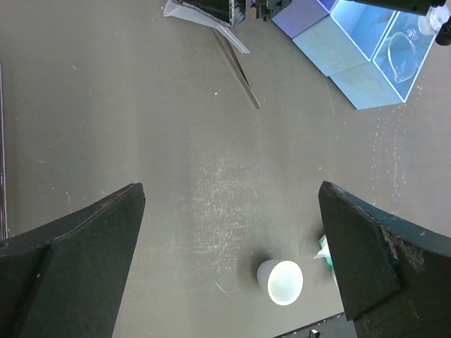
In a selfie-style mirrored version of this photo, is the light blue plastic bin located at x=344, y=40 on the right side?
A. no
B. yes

A. no

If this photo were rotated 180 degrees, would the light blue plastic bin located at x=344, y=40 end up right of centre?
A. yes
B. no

B. no

